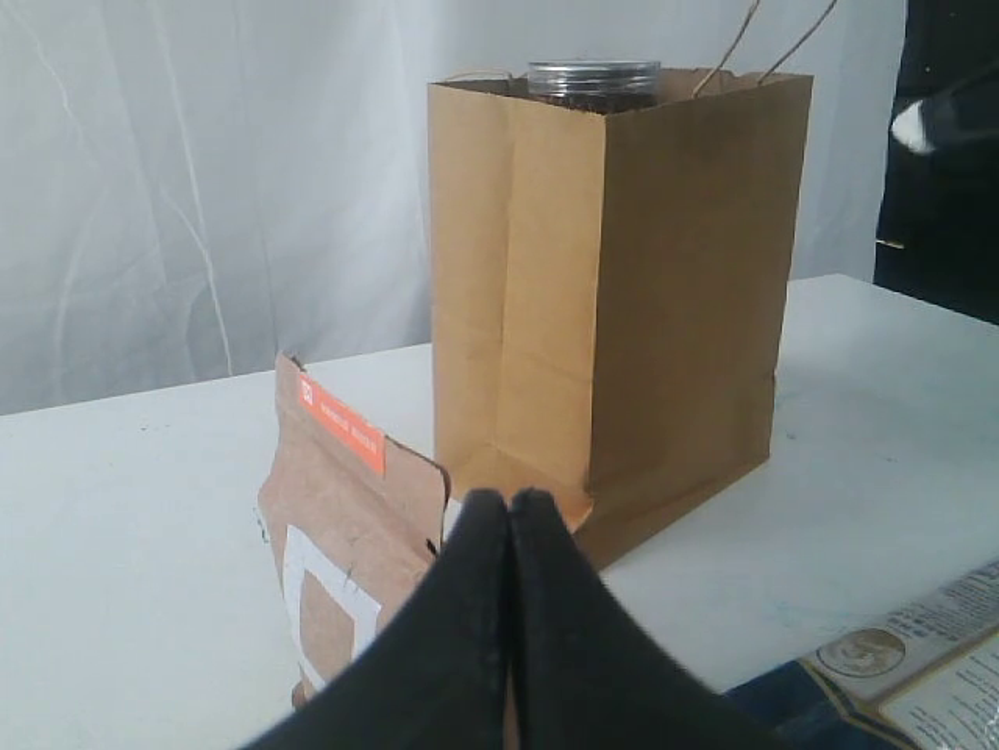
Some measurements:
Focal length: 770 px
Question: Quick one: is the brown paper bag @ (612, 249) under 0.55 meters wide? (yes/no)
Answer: Yes.

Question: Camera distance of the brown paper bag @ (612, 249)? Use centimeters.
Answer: Around 35.5 centimeters.

